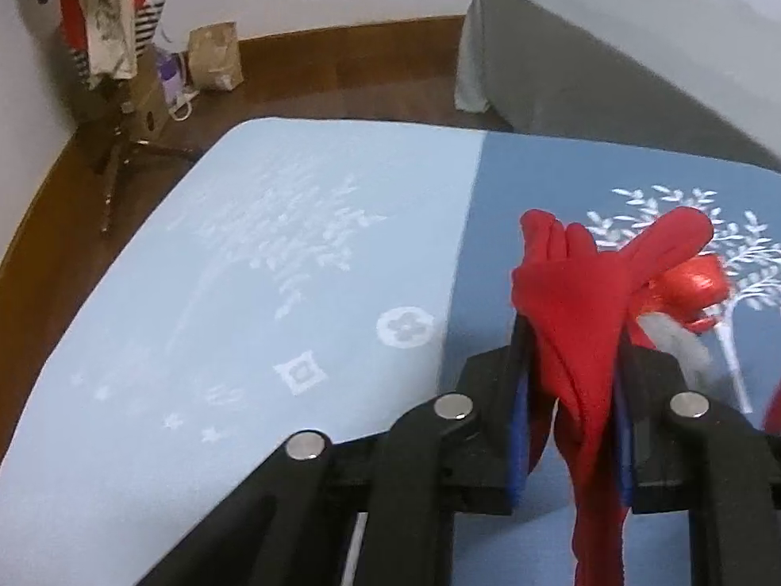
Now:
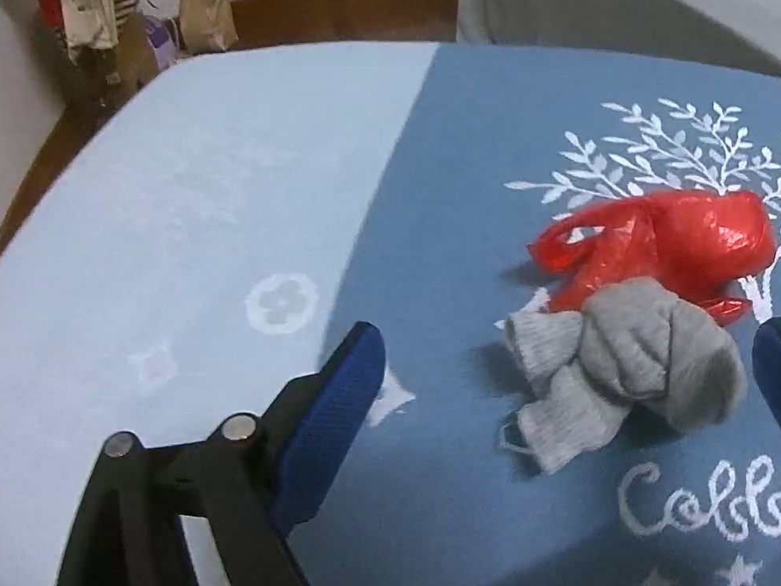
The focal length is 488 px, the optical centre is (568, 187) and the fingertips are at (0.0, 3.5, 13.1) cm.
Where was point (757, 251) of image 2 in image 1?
[719, 291]
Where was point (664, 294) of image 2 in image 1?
[672, 323]
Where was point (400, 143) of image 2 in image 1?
[470, 210]
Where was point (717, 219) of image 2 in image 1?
[693, 271]
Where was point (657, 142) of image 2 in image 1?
[653, 219]
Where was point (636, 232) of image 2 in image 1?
[641, 282]
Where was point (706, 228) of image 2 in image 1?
[687, 278]
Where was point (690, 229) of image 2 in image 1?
[677, 279]
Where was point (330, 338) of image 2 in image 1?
[448, 351]
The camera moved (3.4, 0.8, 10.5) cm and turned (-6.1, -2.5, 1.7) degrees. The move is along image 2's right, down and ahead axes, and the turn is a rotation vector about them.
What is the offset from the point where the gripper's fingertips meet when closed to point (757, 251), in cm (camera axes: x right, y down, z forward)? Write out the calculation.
In image 1: (719, 291)
Lens distortion: too large to triangulate
Depth ≈ 15.9 cm
Right of the camera ≈ 6.6 cm
Down from the camera ≈ 2.2 cm
Offset = (right, down, depth) − fingertips = (6.6, 2.2, 15.9) − (0.0, 3.5, 13.1) = (6.6, -1.3, 2.8) cm
Between the fingers? no
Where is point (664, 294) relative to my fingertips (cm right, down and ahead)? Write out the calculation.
In image 1: (672, 323)
Lens distortion: too large to triangulate
Depth ≈ 13.6 cm
Right of the camera ≈ 2.8 cm
Down from the camera ≈ 3.1 cm
Offset = (right, down, depth) − fingertips = (2.8, 3.1, 13.6) − (0.0, 3.5, 13.1) = (2.8, -0.4, 0.5) cm
Between the fingers? maybe
